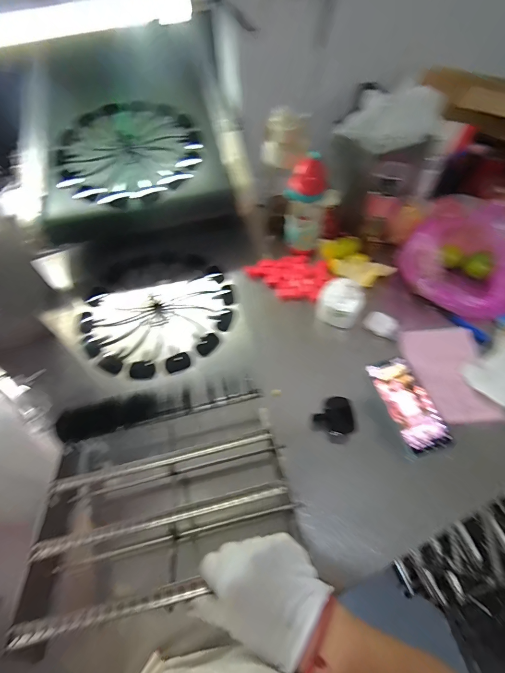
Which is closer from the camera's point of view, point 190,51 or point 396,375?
point 396,375

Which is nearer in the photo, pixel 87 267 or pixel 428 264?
pixel 428 264

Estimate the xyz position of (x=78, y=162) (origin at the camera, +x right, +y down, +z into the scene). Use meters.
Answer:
(-0.393, -0.393, 0.721)

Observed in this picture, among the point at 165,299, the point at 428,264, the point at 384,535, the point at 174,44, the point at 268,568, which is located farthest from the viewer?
the point at 174,44

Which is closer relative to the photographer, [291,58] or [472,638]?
[291,58]

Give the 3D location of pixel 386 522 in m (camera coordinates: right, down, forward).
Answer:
(0.205, 0.284, 0.491)

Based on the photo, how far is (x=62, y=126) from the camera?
0.761 meters

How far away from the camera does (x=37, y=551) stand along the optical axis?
36.6 centimetres

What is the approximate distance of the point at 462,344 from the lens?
58.6 centimetres

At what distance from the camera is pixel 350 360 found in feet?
2.125

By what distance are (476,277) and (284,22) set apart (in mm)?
648

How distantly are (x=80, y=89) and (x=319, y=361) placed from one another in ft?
2.747

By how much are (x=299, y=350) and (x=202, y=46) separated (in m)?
0.786

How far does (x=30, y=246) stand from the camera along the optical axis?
0.651m

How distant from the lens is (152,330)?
652mm

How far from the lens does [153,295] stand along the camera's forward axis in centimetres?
70.2

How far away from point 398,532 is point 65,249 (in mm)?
894

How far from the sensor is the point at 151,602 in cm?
31.6

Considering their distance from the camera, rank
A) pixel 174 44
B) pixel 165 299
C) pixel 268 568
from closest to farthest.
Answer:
pixel 268 568
pixel 165 299
pixel 174 44

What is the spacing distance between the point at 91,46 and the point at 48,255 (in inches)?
18.51

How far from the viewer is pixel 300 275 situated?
0.701 m

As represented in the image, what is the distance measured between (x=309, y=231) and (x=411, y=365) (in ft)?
1.193

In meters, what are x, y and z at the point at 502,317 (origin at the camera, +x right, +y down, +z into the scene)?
(0.469, -0.036, 0.601)
